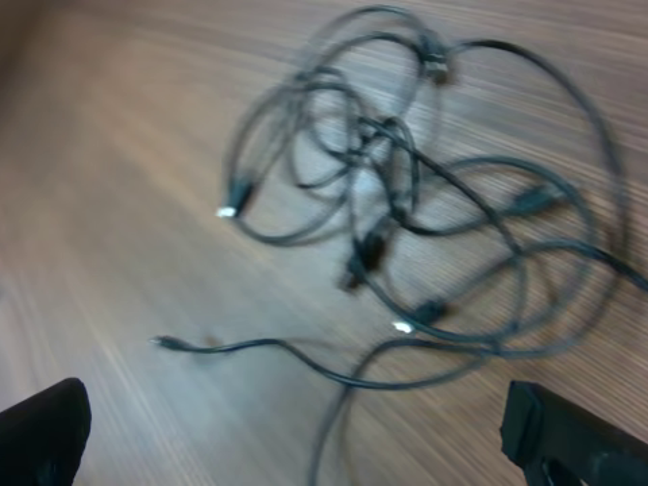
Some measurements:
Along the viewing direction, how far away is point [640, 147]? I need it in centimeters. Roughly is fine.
21 centimeters.
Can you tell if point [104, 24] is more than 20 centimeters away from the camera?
yes
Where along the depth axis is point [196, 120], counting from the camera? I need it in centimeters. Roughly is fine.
I'd say 39 centimeters.
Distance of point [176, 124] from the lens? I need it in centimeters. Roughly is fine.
40 centimeters or so.
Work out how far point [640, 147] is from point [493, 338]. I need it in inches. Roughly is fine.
Estimated: 4 inches.
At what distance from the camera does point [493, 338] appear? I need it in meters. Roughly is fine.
Depth: 0.22 meters.
